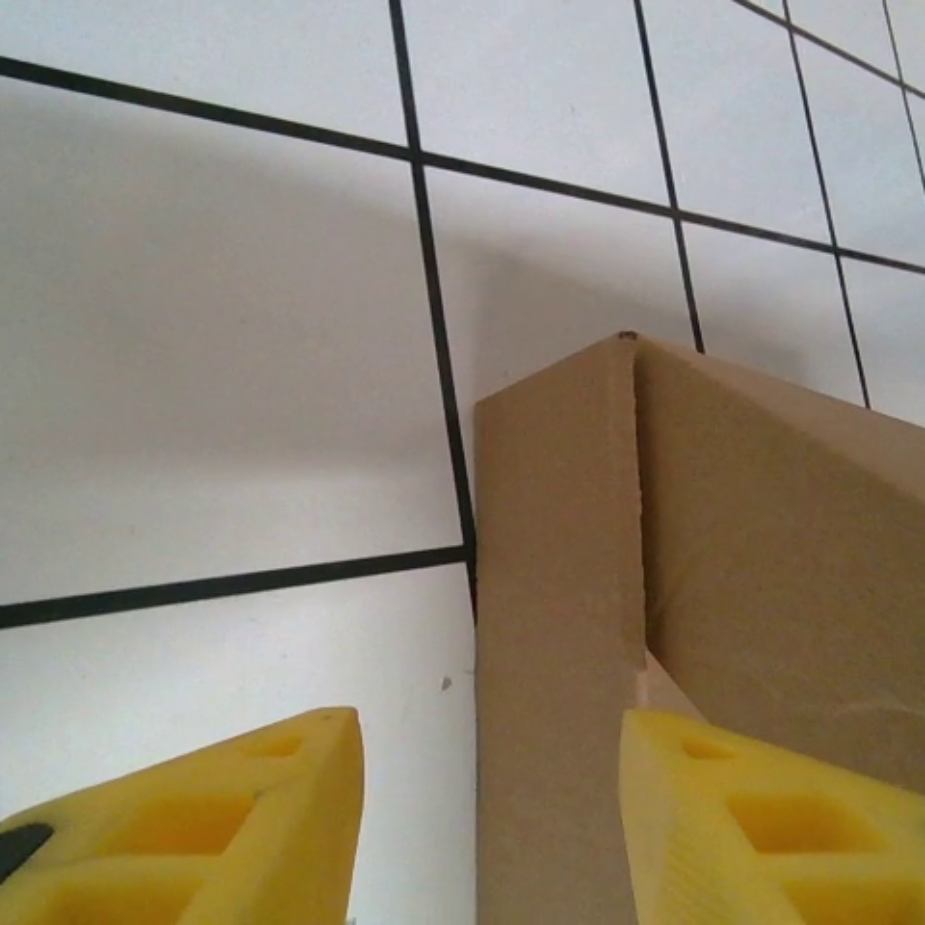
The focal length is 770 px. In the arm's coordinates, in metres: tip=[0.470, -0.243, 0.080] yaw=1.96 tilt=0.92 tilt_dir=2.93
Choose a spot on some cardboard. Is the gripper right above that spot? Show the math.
Cardboard: pixel (870, 598)
Spot straight below the gripper: (276, 716)
Offset right in the image ≈ 0.051 m
Offset up in the image ≈ 0.019 m
Image right, in the arm's axes = (cos(yaw), sin(yaw)) = (cos(1.96), sin(1.96)) = (-0.379, 0.925)
Image up, in the arm's axes = (-sin(yaw), cos(yaw)) = (-0.925, -0.379)
Move = offset right * image right + offset up * image up = 0.051 * (-0.379, 0.925) + 0.019 * (-0.925, -0.379) = (-0.037, 0.040) m
New position = tip + move = (0.470, -0.243) + (-0.037, 0.040) = (0.433, -0.203) m
Distance to move = sqrt((-0.037)^2 + 0.040^2) = 0.054 m
Lined up (within 0.02 m)? 0.054 >= 0.02, so no
